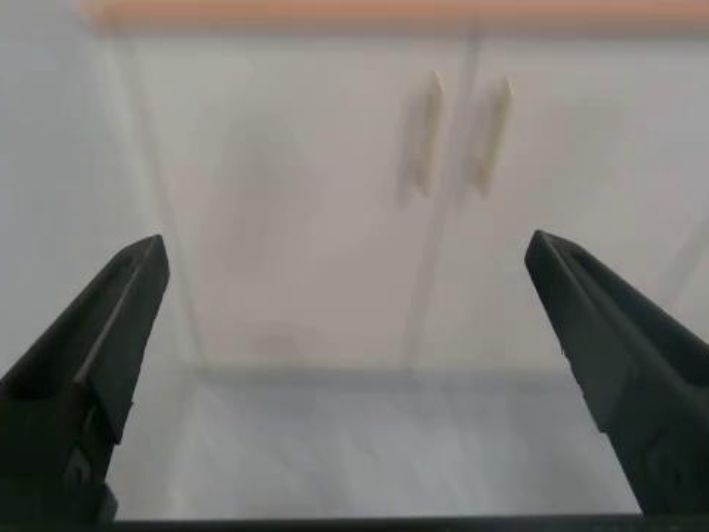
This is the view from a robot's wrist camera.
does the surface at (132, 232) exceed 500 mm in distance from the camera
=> yep
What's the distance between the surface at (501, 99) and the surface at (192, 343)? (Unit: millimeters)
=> 679
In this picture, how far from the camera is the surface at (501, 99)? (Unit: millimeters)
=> 617
